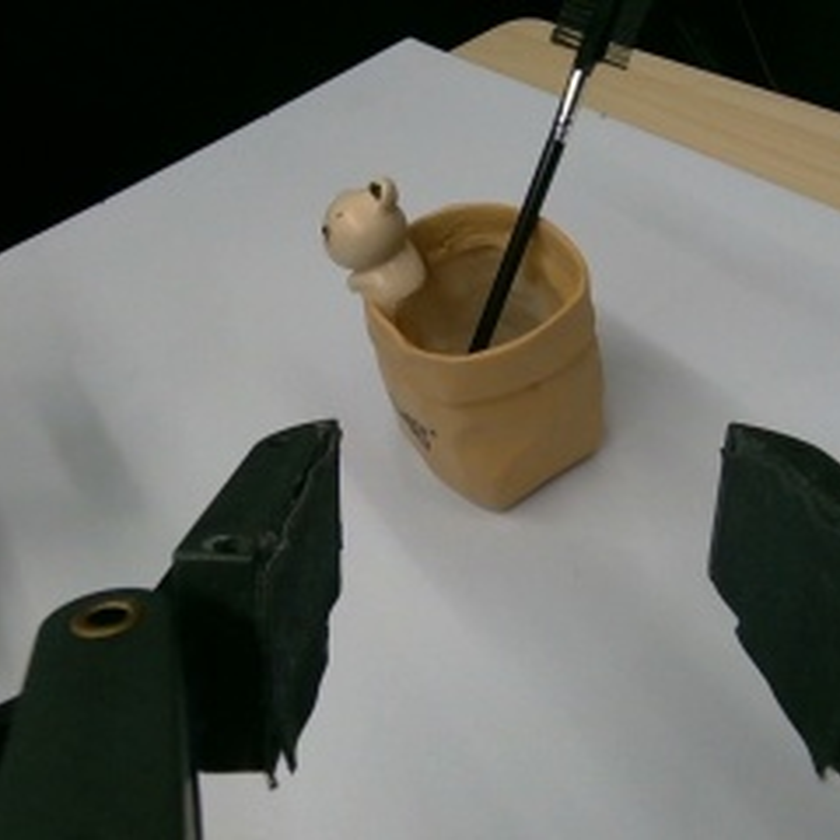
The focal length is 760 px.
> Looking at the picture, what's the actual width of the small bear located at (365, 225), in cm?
2.4 centimetres.
